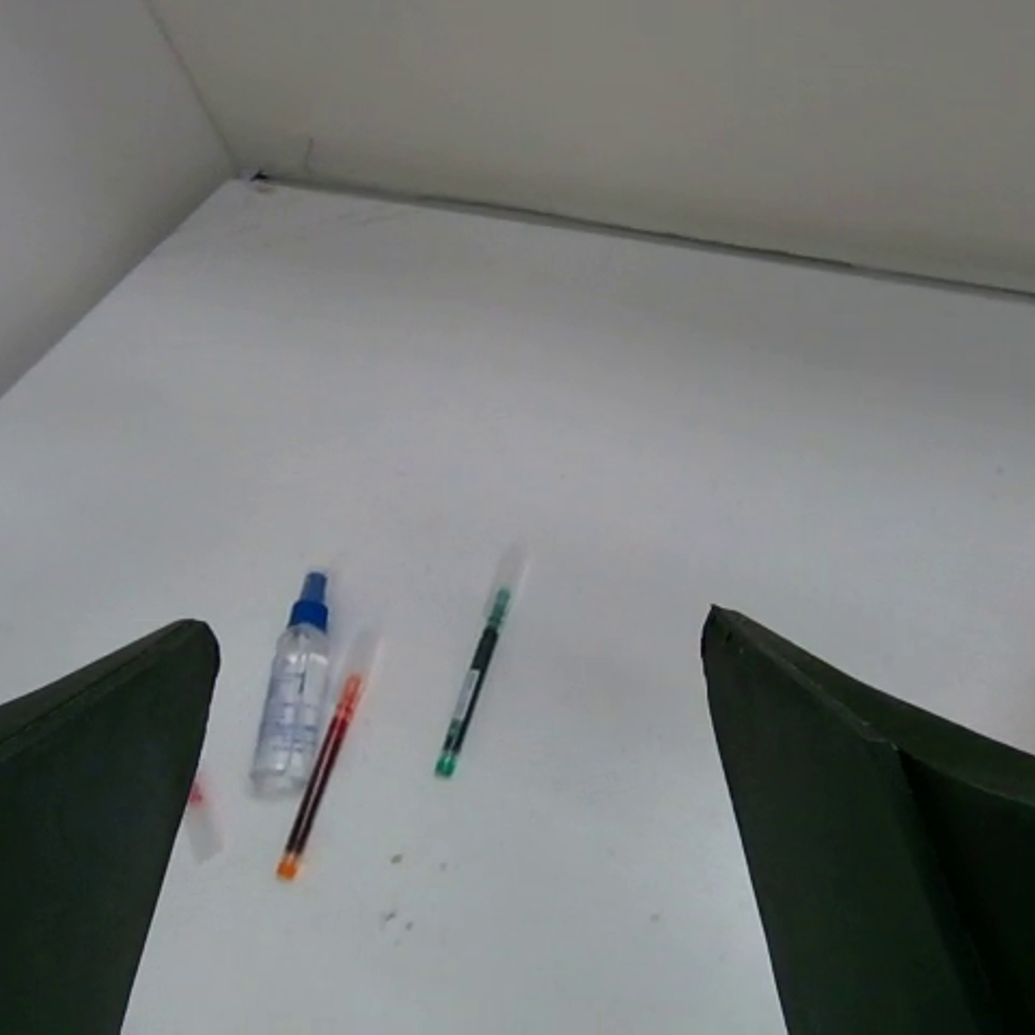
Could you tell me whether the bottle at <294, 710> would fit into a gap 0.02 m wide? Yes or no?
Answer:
No
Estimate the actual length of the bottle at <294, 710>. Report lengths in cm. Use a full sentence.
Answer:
The true length of the bottle at <294, 710>, not its pixel size, is 13.2 cm.
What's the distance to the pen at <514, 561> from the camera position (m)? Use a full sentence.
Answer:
From where the picture was taken, the pen at <514, 561> is about 0.519 m away.
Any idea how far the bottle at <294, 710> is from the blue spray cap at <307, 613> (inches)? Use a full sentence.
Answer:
The Euclidean distance from the bottle at <294, 710> to the blue spray cap at <307, 613> measures 2.4 in.
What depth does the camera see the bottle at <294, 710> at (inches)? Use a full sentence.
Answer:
Seen from the camera, the bottle at <294, 710> lies at a depth of 18.2 in.
